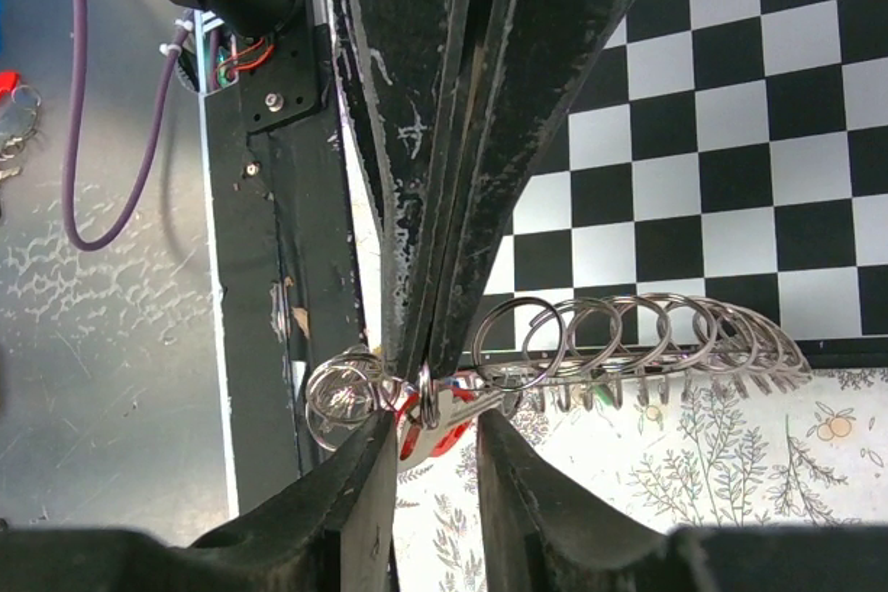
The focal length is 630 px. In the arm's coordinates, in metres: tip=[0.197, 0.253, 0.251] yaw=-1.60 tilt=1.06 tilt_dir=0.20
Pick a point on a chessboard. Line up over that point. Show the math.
Chessboard: at (793, 161)
Going straight down, the gripper lands at: (435, 422)
Error right in the picture ≈ 0.109 m
Error up in the picture ≈ 0.136 m
Picture right, in the arm's axes = (cos(yaw), sin(yaw)) = (cos(-1.60), sin(-1.60)) = (-0.029, -1.000)
Picture up, in the arm's axes = (-sin(yaw), cos(yaw)) = (1.000, -0.029)
Move = error right × picture right + error up × picture up = 0.109 × (-0.029, -1.000) + 0.136 × (1.000, -0.029) = (0.133, -0.113) m
Target = tip + move = (0.197, 0.253) + (0.133, -0.113) = (0.330, 0.140) m
Distance to move = √(0.133² + (-0.113)²) = 0.175 m
Lined up before moving (within 0.02 m)? 0.175 ≥ 0.02, so no
